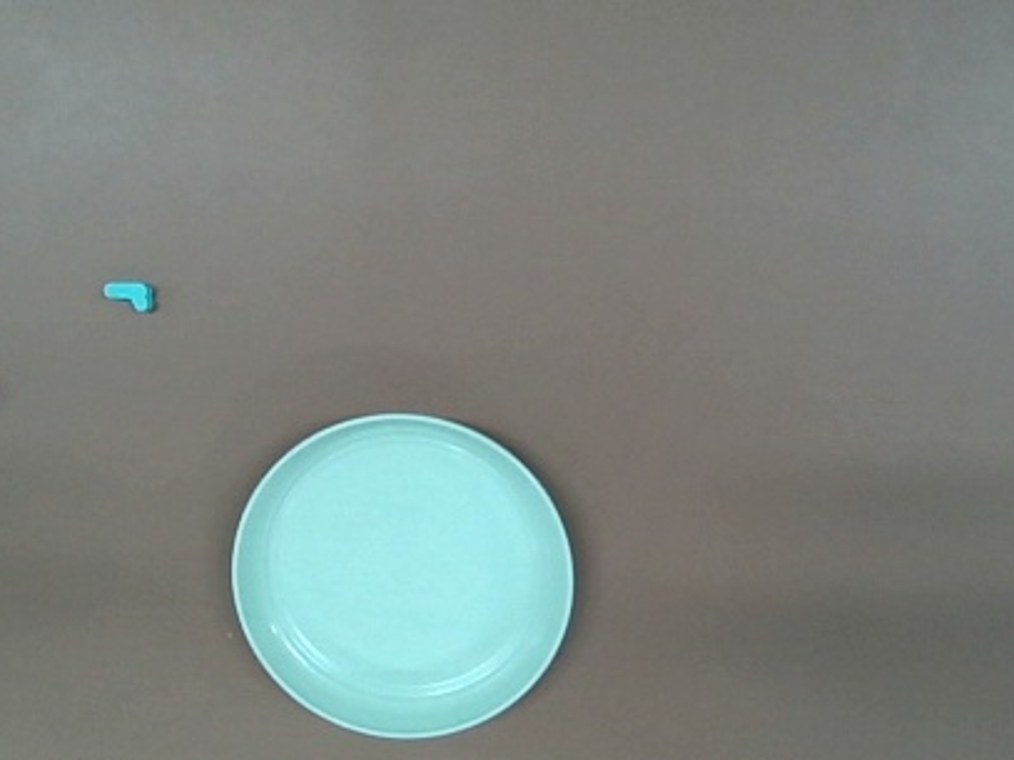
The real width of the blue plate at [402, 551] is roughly 7.8 inches.
